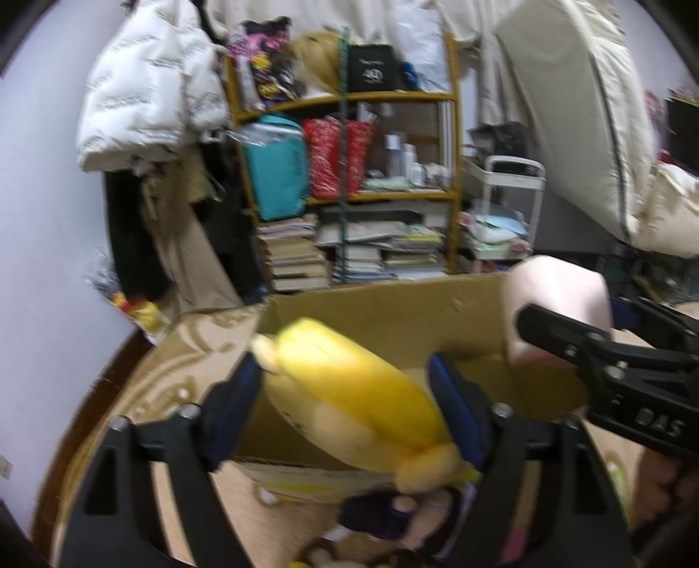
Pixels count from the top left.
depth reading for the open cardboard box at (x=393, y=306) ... 23.2 cm.
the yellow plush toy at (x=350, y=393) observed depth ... 8.7 cm.
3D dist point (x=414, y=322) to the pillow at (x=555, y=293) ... 14.7 cm.
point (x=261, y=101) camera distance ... 65.8 cm.
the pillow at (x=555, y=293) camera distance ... 10.4 cm.
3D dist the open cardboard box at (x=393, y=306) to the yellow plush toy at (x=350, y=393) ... 15.2 cm.
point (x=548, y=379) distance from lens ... 17.9 cm.
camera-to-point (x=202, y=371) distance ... 29.3 cm.
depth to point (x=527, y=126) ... 69.5 cm.
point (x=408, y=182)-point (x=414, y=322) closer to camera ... Point (x=414, y=322).
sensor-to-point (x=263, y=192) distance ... 77.5 cm.
